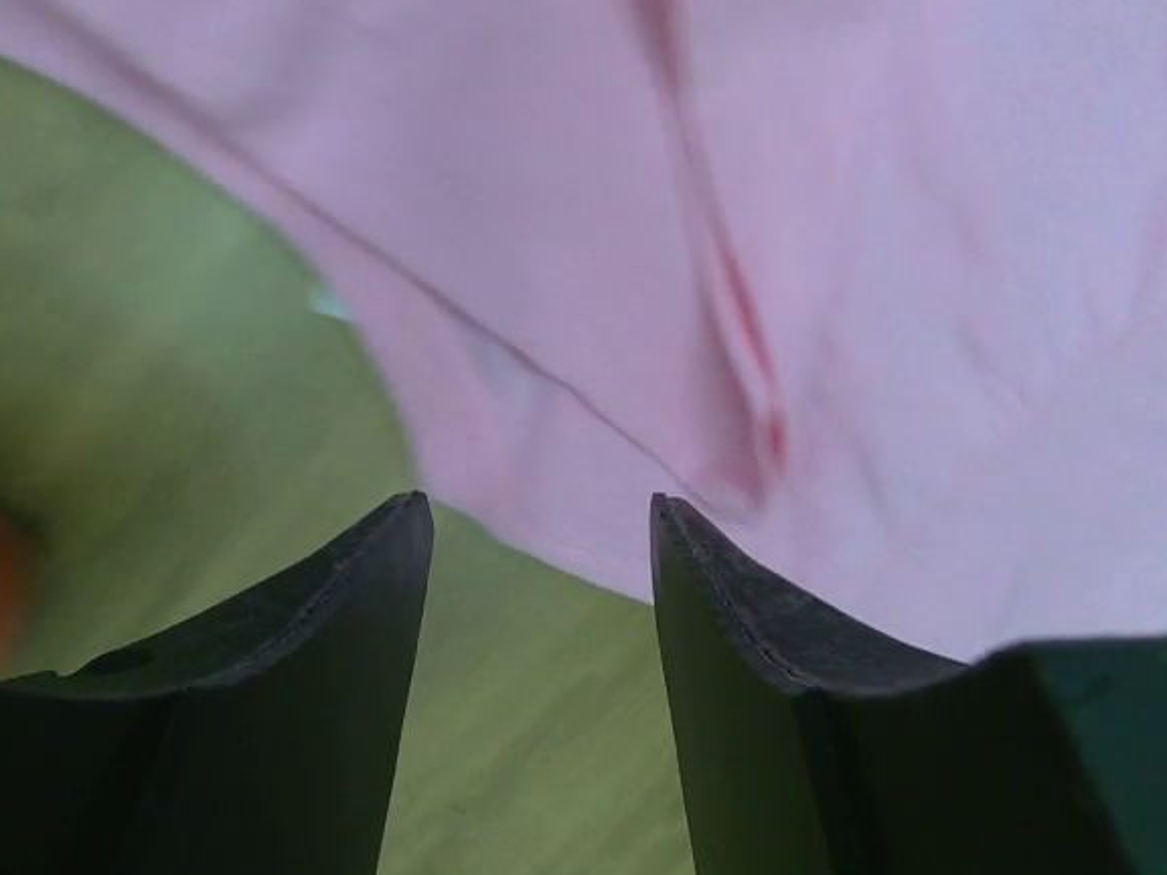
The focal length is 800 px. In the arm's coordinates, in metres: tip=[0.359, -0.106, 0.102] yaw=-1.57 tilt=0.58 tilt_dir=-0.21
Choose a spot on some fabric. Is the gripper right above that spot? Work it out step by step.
Fabric: pixel (799, 229)
Where the gripper would land: (510, 390)
Gap right in the picture: about 0.082 m
Gap up in the picture: about 0.043 m
Picture right, in the arm's axes = (cos(yaw), sin(yaw)) = (cos(-1.57), sin(-1.57)) = (0.001, -1.000)
Picture up, in the arm's axes = (-sin(yaw), cos(yaw)) = (1.000, 0.001)
Move = gap right * picture right + gap up * picture up = 0.082 * (0.001, -1.000) + 0.043 * (1.000, 0.001) = (0.043, -0.082) m
New position = tip + move = (0.359, -0.106) + (0.043, -0.082) = (0.402, -0.188) m
Distance to move = sqrt(0.043^2 + (-0.082)^2) = 0.093 m
Lined up (within 0.02 m)? 0.093 >= 0.02, so no
